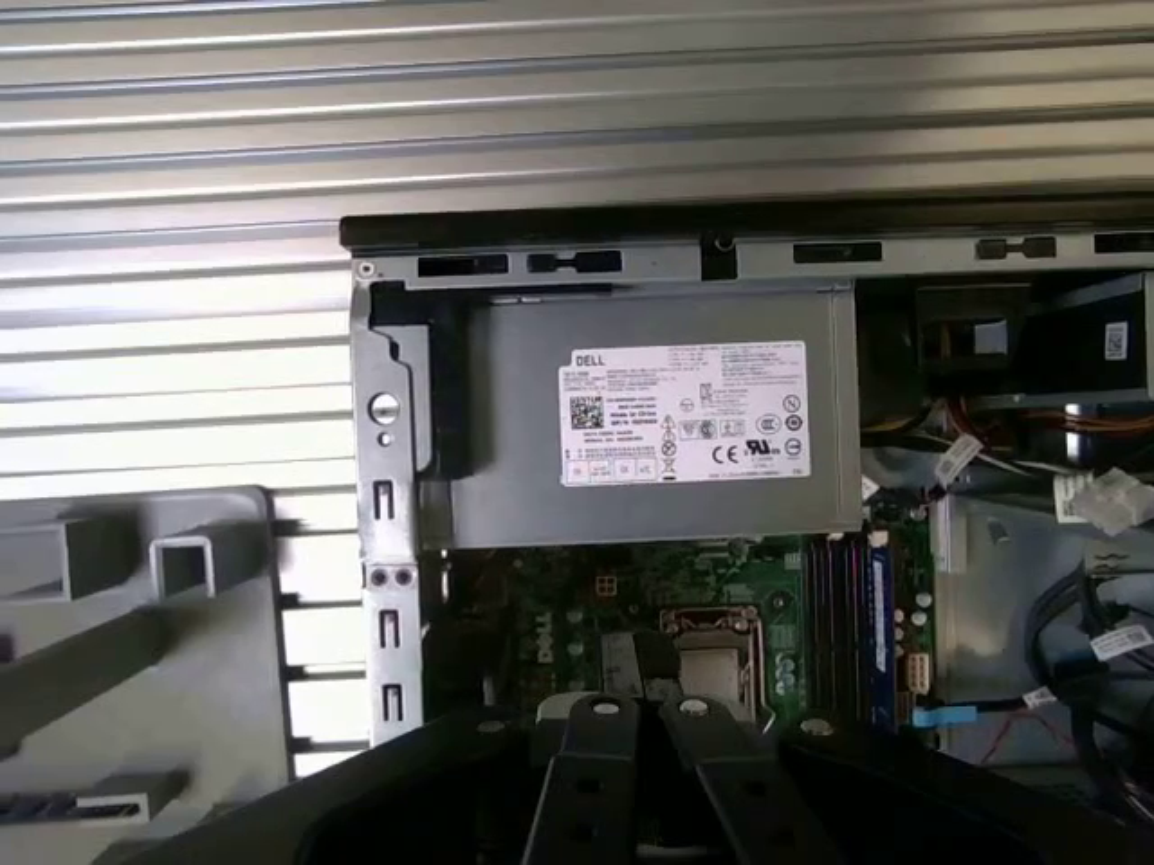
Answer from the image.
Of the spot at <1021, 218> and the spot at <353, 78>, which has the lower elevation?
The spot at <353, 78>.

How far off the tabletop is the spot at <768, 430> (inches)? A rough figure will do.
About 6 in.

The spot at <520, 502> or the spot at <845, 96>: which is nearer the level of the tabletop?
The spot at <845, 96>.

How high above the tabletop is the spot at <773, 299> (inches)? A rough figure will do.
About 6 in.

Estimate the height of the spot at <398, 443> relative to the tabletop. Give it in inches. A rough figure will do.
About 7 in.

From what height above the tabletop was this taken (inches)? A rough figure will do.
About 15 in.

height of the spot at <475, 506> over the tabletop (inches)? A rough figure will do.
About 6 in.

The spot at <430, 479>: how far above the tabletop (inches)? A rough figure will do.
About 6 in.

